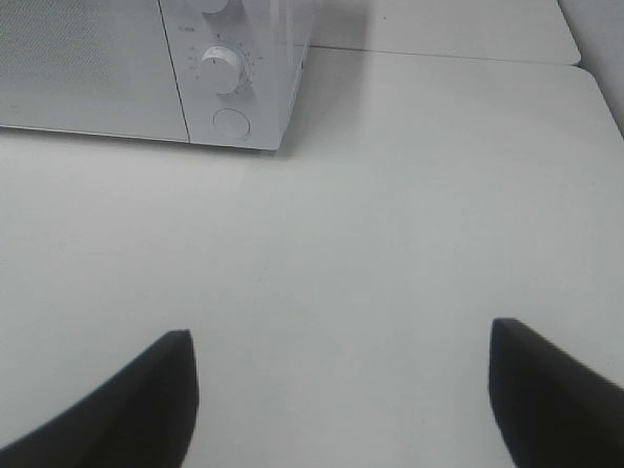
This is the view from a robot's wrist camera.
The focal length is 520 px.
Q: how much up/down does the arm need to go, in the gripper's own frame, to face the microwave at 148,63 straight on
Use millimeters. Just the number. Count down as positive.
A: -37
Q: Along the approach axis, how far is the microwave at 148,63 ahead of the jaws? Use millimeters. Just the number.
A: 393
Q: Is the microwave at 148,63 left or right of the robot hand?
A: left
